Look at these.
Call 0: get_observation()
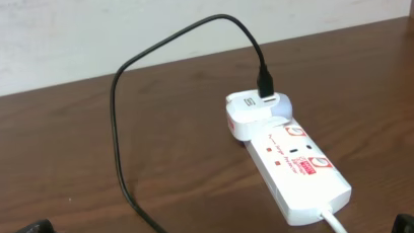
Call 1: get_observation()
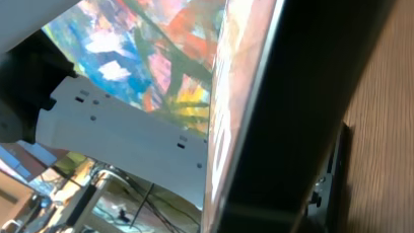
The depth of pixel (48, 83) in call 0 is 58.7 cm.
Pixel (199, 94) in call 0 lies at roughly 49.6 cm from the camera.
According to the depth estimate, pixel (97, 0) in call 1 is 104.3 cm from the camera.
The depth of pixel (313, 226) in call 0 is 27.4 cm.
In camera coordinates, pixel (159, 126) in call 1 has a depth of 32.9 cm.
